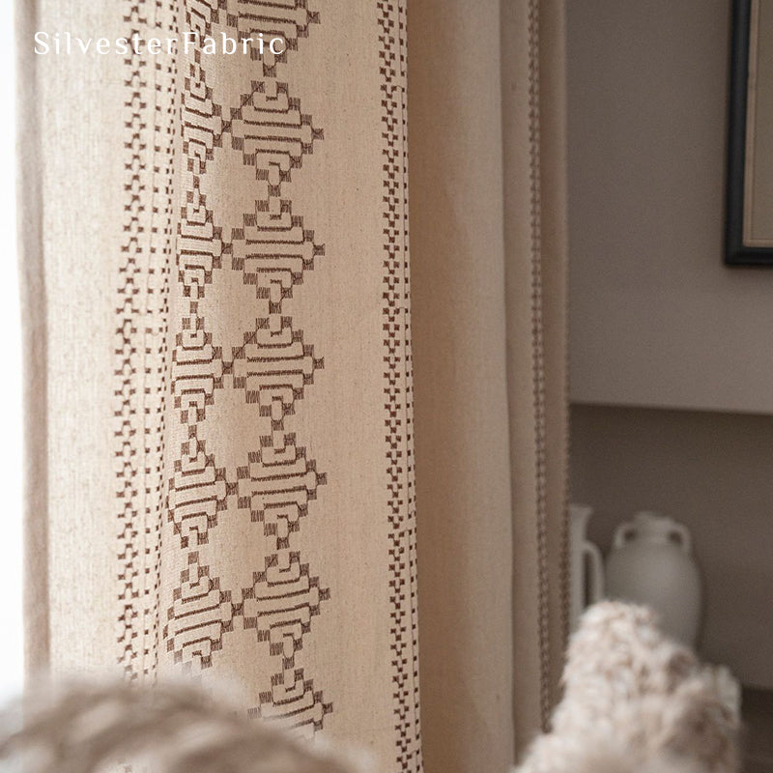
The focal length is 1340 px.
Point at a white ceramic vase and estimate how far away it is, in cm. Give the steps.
Location: (657, 572)
Edge pixels: (630, 521), (694, 645)
Apparent span = sqrt((694 - 630)**2 + (645 - 521)**2) = 140 px
Real span ~ 24.0 cm
Depth = focal length * real span / apparent span = 1340 * 24.0 / 140 = 229.7 cm
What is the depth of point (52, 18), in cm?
127.8
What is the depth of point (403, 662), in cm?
152.9
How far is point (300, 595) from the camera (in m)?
1.46
